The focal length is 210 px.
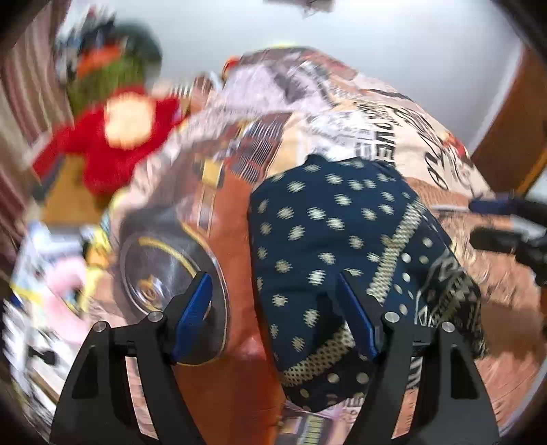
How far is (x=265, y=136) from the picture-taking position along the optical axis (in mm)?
329

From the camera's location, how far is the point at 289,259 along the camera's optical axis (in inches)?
6.41

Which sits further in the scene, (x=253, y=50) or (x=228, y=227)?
(x=253, y=50)

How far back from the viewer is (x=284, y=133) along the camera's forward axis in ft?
1.120

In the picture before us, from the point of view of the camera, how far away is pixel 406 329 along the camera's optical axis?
61 mm

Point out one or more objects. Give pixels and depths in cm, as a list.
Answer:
- bed (444, 191): 31.0 cm
- navy garment (328, 232): 16.4 cm

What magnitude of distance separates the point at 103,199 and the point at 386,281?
451mm

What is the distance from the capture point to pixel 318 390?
11.4cm

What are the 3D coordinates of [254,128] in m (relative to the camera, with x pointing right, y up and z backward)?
(-0.034, 0.159, -0.339)

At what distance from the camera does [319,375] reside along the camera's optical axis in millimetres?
118

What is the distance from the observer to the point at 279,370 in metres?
0.143

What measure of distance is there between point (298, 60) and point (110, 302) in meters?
0.740

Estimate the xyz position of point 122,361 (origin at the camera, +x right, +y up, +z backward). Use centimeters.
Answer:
(-6.2, -5.7, -5.3)

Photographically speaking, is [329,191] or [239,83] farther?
[239,83]

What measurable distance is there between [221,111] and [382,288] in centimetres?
39.5

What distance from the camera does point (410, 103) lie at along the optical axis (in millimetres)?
534

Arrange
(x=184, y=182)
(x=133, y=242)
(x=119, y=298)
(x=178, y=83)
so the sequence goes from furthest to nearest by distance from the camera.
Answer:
(x=178, y=83) > (x=184, y=182) > (x=133, y=242) > (x=119, y=298)

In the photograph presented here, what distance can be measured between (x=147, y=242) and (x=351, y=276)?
17.0 centimetres
